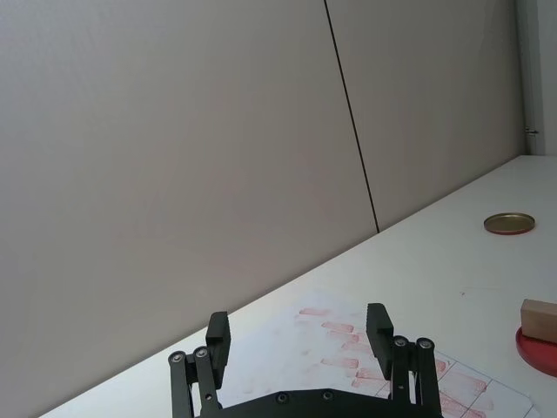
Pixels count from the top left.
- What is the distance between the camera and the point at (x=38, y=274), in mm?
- ~411 mm
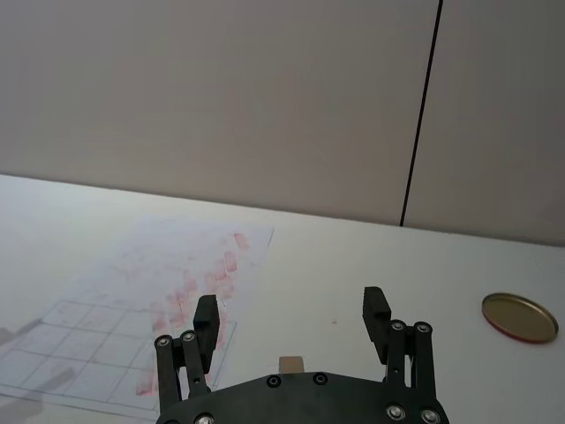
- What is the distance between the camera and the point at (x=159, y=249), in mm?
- ~470 mm
